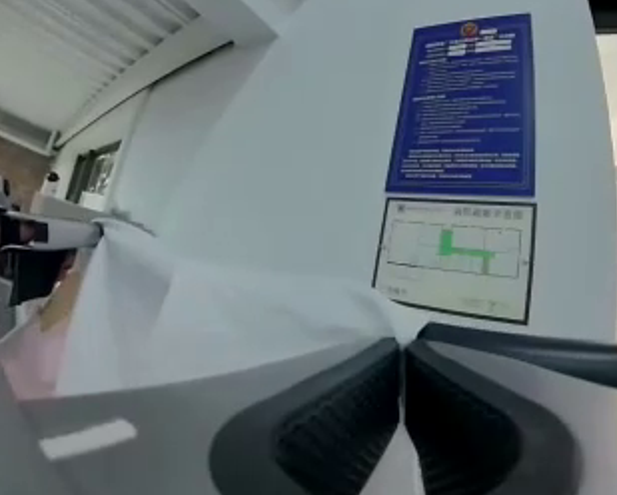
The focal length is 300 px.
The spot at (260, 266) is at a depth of 83.0cm.
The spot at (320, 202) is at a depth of 72.0cm.
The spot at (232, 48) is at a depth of 124.2cm.
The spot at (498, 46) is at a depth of 46.1cm.
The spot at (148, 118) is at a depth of 173.9cm.
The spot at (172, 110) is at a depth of 150.3cm.
